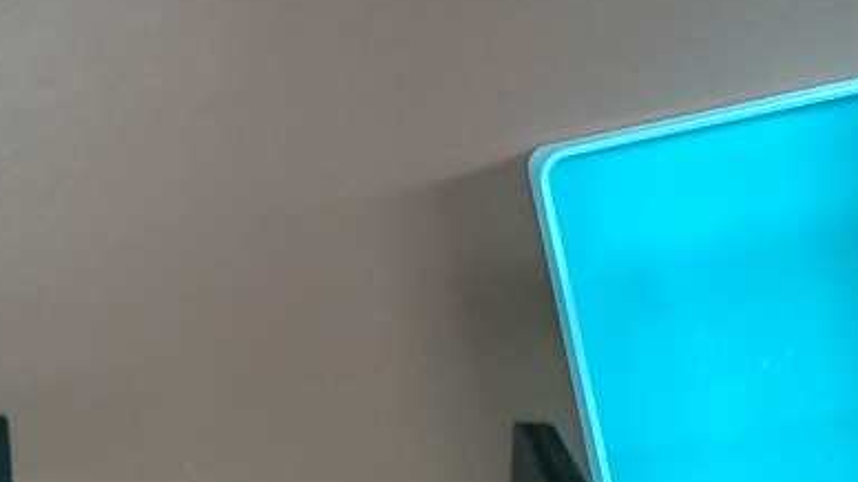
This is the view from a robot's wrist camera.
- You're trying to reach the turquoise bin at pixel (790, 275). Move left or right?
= right
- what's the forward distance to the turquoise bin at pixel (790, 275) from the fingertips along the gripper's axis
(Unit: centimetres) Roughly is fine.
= 33
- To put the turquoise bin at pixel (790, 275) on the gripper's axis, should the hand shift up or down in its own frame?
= down
